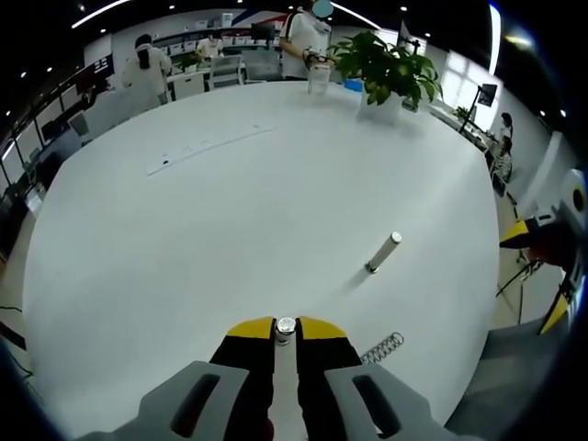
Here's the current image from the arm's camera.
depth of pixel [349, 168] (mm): 317
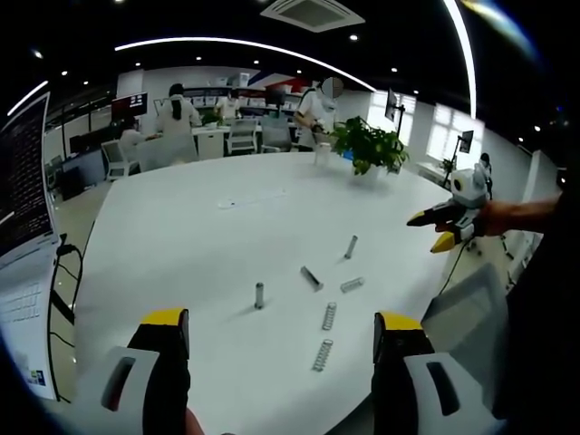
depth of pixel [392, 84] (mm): 3810
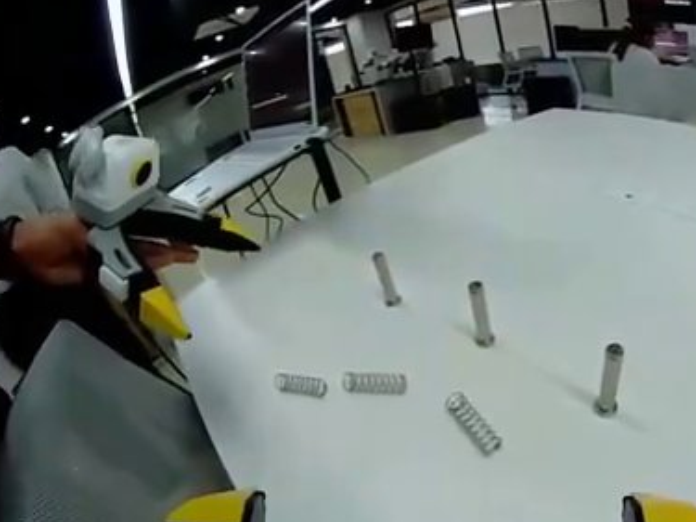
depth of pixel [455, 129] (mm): 4521
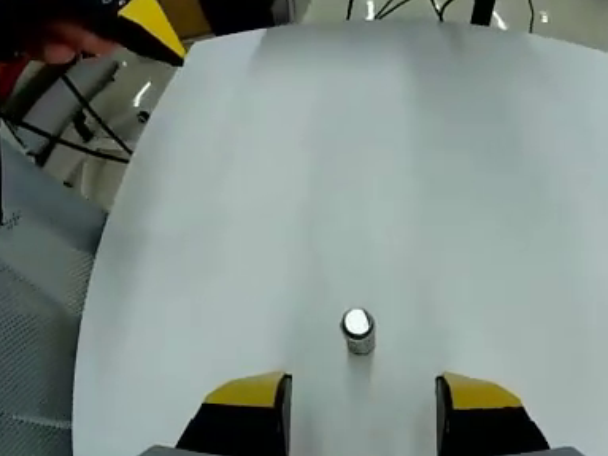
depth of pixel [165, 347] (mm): 205
